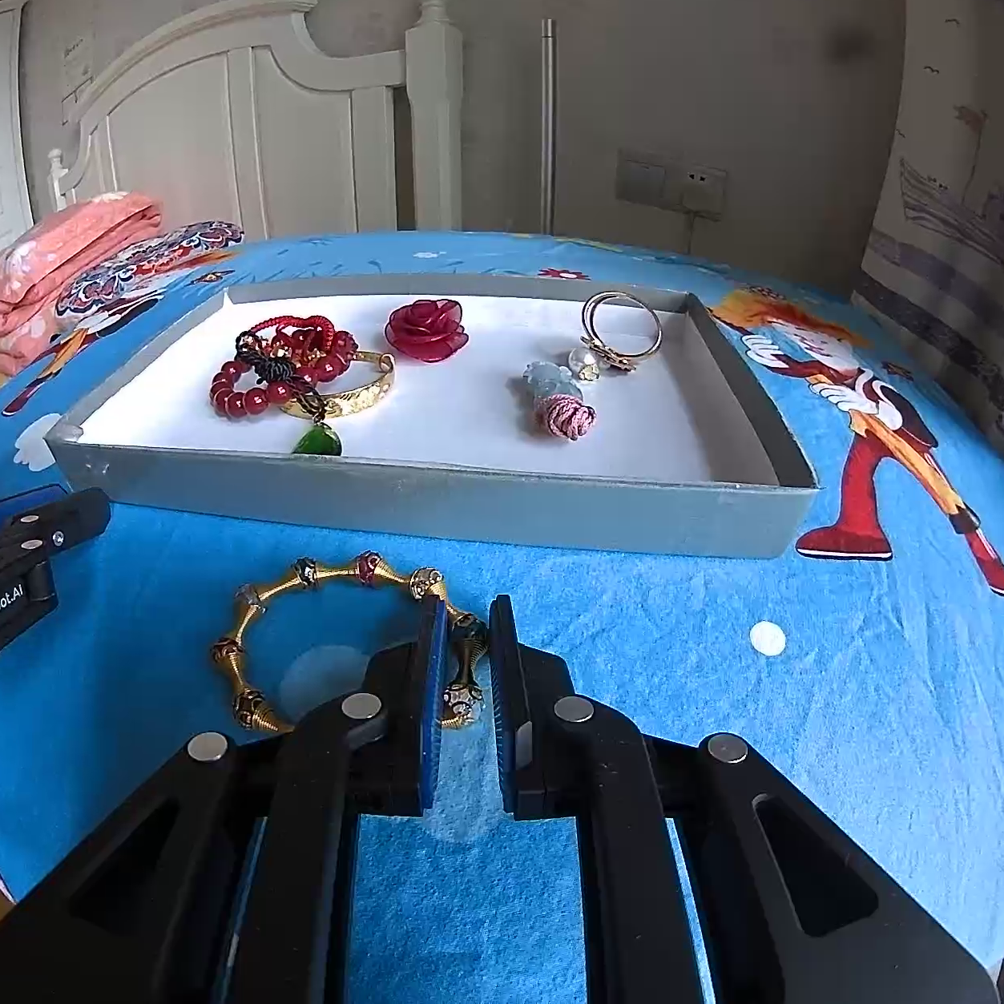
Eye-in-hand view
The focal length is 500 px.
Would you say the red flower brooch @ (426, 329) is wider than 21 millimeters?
Yes

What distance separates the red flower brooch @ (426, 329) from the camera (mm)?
237

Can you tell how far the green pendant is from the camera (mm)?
185

